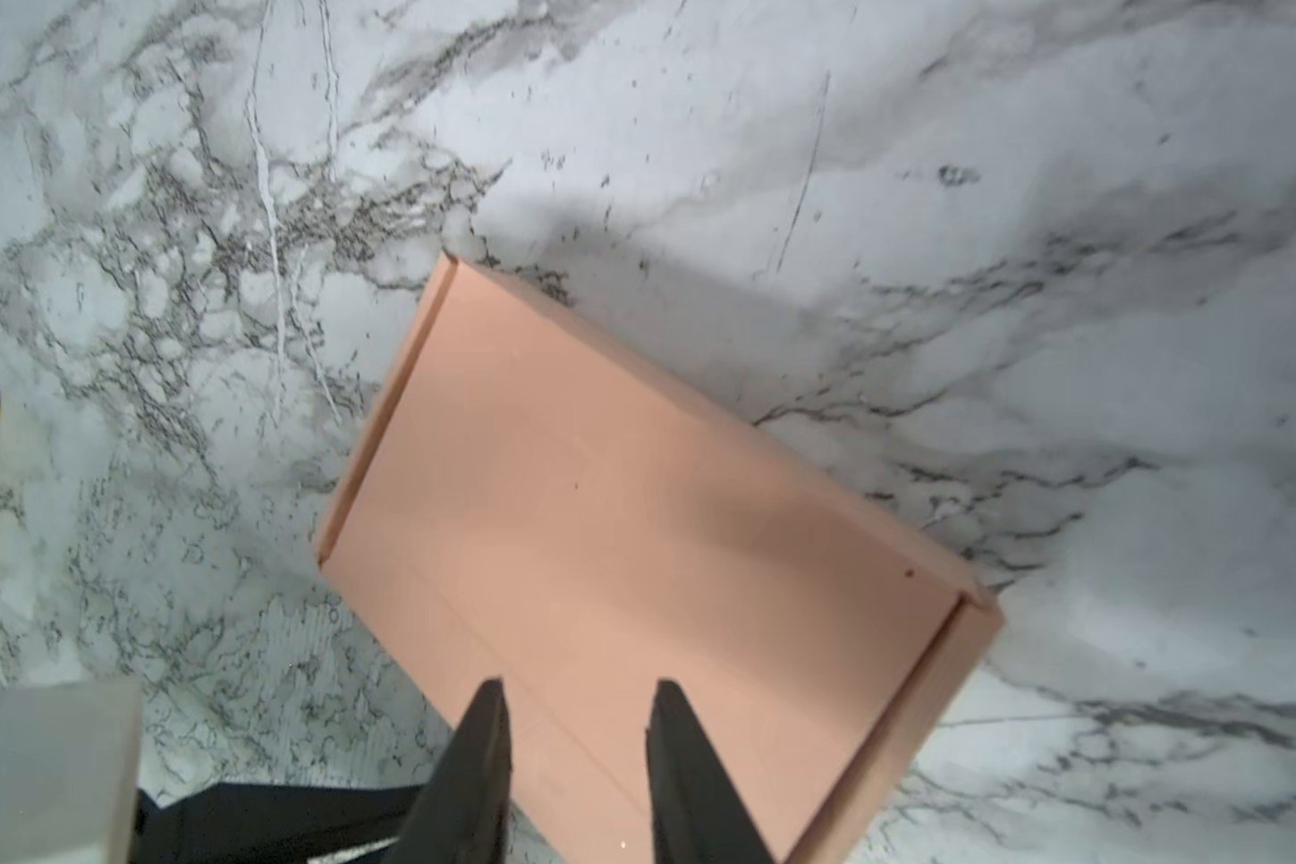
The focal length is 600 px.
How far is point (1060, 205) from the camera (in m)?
0.144
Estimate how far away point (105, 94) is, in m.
0.372
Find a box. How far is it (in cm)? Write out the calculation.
Pixel: (574, 536)
Endpoints: (350, 460), (883, 801)
Span in the image = √((883 - 350)² + (801 - 460)²) = 633 px
True span ≈ 15.8 cm
Distance = focal length · true span / span in the image = 600 · 15.8 / 633 = 15.0 cm
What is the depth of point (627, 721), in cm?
14.3
